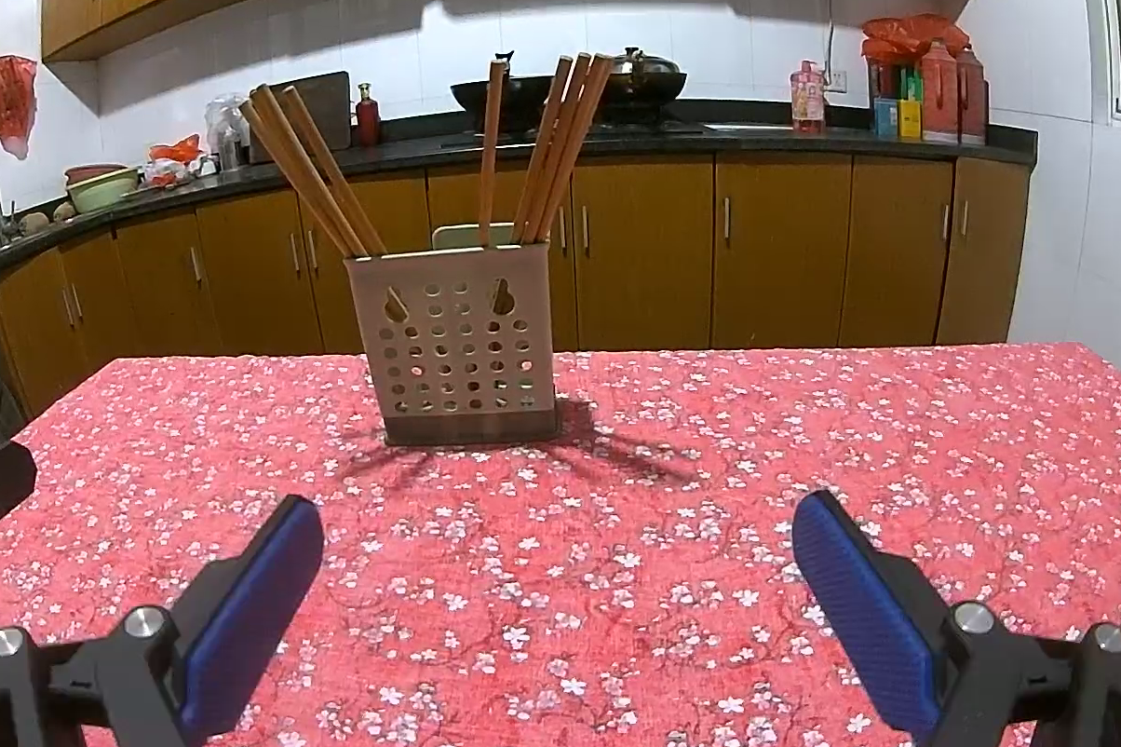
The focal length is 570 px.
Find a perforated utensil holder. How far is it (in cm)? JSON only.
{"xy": [455, 329], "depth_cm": 37.3}
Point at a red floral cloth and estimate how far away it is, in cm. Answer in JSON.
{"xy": [559, 695], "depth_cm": 21.6}
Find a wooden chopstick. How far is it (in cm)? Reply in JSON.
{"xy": [305, 128], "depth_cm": 31.9}
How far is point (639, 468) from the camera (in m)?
0.371
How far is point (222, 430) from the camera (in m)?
0.431
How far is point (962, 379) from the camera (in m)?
0.449
